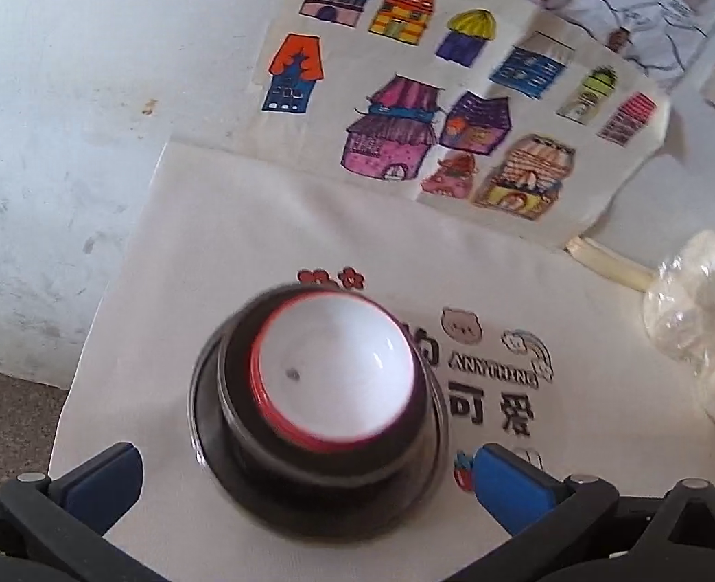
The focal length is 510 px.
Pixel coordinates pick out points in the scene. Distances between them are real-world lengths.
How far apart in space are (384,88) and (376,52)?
35 millimetres

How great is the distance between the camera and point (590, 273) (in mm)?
525

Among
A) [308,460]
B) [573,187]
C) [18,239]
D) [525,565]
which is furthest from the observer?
[18,239]

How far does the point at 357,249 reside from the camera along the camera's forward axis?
42.6cm

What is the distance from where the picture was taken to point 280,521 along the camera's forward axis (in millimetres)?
245

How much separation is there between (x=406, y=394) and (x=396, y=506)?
69 millimetres

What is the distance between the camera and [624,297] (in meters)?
0.527

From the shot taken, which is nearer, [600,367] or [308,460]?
[308,460]

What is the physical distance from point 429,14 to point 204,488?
0.362m

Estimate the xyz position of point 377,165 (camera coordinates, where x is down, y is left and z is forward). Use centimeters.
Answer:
(-11.6, -1.9, 46.4)

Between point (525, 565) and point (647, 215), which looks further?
point (647, 215)

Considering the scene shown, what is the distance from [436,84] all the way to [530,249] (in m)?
0.203

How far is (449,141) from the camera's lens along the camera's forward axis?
0.439 m

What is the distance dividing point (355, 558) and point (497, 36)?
0.382 m

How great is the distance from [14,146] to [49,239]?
139 millimetres

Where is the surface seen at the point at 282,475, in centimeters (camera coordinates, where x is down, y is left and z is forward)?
(9.2, 3.7, 24.4)

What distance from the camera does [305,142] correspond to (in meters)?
0.443

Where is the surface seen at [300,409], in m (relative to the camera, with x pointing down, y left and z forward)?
(0.061, 0.029, 0.259)

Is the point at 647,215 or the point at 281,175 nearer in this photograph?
the point at 281,175

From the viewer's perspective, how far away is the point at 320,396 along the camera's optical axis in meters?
0.271

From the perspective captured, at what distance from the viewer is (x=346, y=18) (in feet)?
1.147

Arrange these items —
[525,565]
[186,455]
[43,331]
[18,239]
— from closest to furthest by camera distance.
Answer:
[525,565] < [186,455] < [18,239] < [43,331]

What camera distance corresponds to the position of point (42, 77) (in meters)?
0.365
